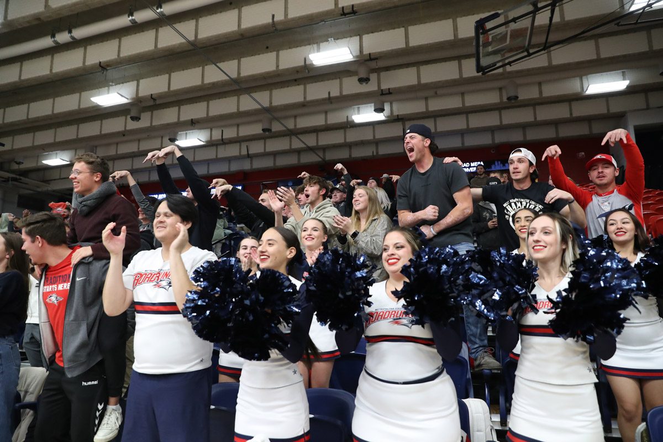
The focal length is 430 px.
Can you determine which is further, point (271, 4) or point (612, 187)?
point (271, 4)

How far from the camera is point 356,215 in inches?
136

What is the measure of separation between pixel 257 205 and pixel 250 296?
6.15 feet

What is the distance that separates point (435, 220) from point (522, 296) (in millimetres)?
1151

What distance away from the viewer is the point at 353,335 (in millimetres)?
1699

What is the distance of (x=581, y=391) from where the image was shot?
1582 mm

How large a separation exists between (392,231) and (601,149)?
35.2 feet

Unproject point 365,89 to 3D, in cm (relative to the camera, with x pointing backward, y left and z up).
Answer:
(-893, -70, 272)

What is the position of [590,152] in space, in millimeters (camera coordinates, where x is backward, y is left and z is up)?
(-10523, -6307, 1659)

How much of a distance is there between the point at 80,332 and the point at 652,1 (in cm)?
704

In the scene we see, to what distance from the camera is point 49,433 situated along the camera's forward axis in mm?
2184

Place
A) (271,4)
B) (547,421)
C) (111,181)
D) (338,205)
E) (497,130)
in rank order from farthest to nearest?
(497,130) → (271,4) → (338,205) → (111,181) → (547,421)

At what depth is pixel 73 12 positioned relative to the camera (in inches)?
261

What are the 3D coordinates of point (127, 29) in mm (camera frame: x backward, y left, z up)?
(-7566, 3559, 3347)

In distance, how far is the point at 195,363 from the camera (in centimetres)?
190

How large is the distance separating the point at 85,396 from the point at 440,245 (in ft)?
6.96

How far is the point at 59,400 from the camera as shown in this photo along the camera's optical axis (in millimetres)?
2242

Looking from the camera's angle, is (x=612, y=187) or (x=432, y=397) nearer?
(x=432, y=397)

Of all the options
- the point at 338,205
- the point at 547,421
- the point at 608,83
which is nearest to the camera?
the point at 547,421

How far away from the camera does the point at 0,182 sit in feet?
46.6

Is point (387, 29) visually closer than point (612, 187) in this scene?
No

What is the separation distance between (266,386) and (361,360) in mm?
940

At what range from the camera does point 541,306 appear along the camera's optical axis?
177cm
